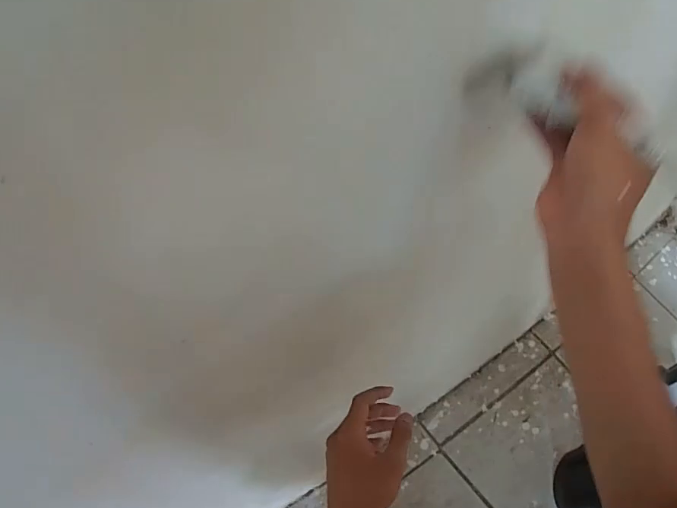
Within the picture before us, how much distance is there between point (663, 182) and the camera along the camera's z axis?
0.981 m

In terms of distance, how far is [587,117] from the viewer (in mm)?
234

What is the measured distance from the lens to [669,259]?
3.144ft

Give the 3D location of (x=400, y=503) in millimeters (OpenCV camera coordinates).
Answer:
(99, 453, 760)

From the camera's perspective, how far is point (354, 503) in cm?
35.6

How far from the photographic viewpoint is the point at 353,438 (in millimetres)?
401

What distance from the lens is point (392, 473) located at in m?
0.379

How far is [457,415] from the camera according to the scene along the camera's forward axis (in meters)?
0.840

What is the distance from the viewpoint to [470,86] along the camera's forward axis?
306mm

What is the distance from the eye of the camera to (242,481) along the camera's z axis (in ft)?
1.968
